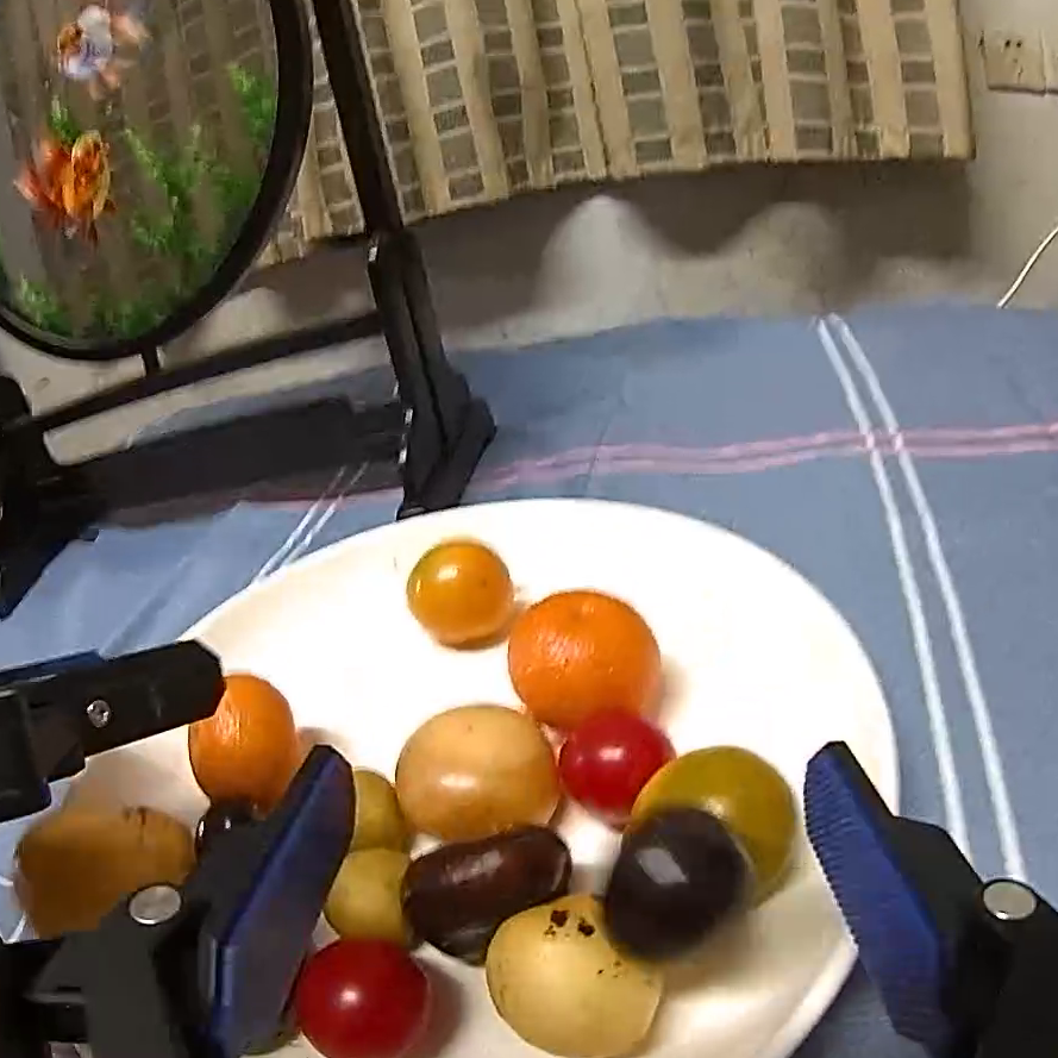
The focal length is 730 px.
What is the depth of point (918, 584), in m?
0.236
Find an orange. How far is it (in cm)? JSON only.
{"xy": [583, 653], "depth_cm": 20.5}
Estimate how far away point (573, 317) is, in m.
0.991
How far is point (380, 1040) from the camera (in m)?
0.131
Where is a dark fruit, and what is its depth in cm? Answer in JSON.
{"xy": [683, 875], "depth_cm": 12.2}
